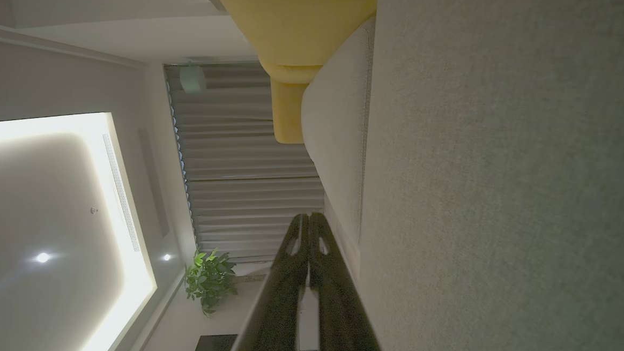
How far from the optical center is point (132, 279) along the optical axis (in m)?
2.712

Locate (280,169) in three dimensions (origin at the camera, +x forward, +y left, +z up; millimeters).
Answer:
(3892, 461, 90)

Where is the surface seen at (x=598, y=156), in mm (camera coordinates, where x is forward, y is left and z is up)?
(100, -111, 8)

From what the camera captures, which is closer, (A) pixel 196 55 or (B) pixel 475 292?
(B) pixel 475 292

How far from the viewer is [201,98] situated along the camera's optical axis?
3.560 m

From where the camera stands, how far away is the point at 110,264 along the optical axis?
240.7 cm

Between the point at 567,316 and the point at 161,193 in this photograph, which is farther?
the point at 161,193

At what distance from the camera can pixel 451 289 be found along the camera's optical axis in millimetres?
182

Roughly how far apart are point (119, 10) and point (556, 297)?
2183 millimetres

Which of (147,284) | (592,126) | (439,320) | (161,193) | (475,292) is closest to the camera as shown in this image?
(592,126)

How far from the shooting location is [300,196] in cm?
402.7

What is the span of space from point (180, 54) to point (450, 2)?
3.154 meters

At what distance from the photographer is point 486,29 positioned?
0.157 meters

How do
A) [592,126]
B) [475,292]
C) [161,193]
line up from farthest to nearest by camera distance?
[161,193]
[475,292]
[592,126]

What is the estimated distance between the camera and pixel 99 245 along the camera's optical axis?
91.09 inches

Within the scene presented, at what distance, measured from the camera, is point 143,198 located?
3.215 metres

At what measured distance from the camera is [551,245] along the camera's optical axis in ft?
0.382

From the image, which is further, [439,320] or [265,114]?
[265,114]

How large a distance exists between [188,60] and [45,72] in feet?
4.704

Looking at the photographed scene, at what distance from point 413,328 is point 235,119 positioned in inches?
146.56

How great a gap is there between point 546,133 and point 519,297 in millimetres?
83

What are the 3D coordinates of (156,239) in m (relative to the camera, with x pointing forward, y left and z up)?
(3.425, 2.097, -0.856)

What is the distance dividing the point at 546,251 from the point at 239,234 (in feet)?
14.065
